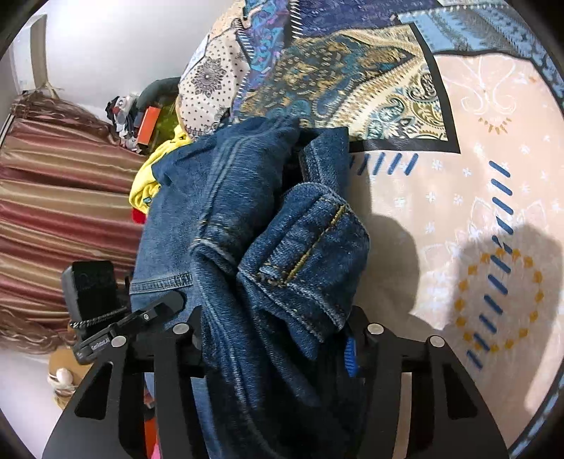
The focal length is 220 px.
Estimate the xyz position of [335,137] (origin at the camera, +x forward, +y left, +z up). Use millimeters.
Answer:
(112, -34, 55)

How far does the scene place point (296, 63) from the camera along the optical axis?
0.167 meters

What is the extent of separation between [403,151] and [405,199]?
0.028 metres

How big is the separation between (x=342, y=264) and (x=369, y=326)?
0.094 feet

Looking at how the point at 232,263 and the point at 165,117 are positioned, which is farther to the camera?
the point at 165,117

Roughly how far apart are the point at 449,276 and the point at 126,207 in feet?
5.883

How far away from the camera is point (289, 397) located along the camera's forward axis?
72 mm

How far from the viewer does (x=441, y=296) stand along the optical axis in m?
0.077

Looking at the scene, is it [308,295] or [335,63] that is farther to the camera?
[335,63]

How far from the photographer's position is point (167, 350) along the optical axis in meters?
0.064

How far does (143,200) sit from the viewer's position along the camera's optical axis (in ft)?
1.702

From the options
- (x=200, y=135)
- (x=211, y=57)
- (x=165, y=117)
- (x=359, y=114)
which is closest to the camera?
(x=359, y=114)

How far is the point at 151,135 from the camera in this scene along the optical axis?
1228 millimetres

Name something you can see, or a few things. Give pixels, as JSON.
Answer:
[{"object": "patchwork bedspread", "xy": [476, 183]}, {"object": "striped curtain", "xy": [63, 197]}]

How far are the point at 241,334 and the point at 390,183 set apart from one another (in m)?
0.104

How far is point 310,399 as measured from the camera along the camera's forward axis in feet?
0.236

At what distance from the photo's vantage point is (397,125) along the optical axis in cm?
10.0

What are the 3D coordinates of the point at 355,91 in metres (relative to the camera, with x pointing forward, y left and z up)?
(0.118, -0.055, 0.097)
